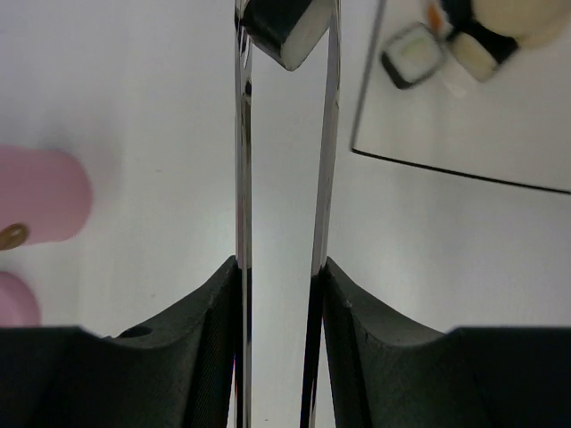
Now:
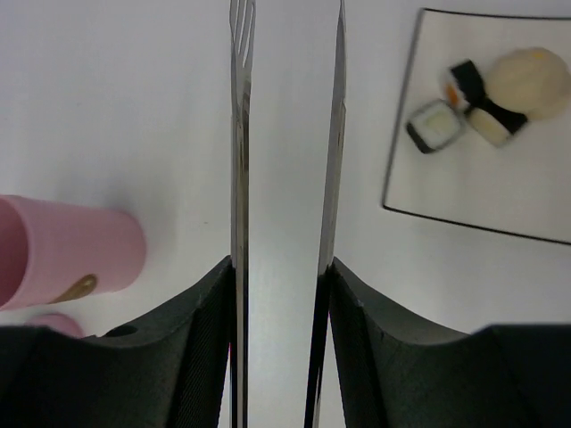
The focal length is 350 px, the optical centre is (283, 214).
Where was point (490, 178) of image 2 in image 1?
[470, 118]
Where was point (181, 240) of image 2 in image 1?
[130, 186]
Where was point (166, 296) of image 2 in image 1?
[116, 247]
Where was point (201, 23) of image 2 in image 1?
out of view
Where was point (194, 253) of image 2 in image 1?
[145, 201]
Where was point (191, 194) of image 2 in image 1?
[139, 135]
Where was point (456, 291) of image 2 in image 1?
[425, 242]
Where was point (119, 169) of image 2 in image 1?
[56, 106]
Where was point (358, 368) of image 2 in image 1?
on the gripper
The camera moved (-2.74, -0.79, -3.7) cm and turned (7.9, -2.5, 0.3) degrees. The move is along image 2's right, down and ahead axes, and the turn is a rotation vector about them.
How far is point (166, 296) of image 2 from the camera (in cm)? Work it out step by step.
Match in image 1: (116, 247)
Lens distortion: small
Corrected for the turn = (116, 247) rotated by (-7.9, 2.5, -0.3) degrees = (131, 296)
Shift in x = 131 − 166 = -35 px
Pixels from centre = 131 − 283 = -152 px
Depth = (focal length × move right − pixels from centre × move ahead) ÷ shift = (350 × (-2.74) − (-152) × (-3.7)) ÷ (-35) = (-959 − 562.4) ÷ (-35) = -1521.4 ÷ (-35) = 43.5 cm
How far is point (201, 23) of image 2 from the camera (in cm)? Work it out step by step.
Match in image 1: out of view, so can't triangulate
Depth by eye ≈ 45.6 cm
